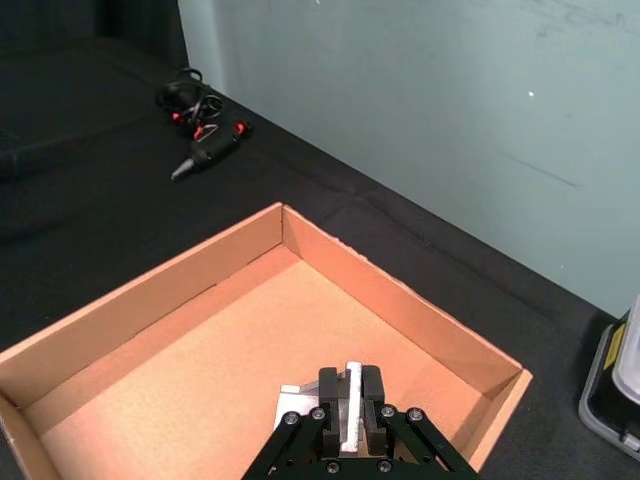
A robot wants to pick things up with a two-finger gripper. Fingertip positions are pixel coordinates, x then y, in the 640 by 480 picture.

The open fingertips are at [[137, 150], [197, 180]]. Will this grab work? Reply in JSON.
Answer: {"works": false, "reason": "off_balance"}

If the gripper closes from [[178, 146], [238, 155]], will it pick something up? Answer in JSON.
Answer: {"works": true}

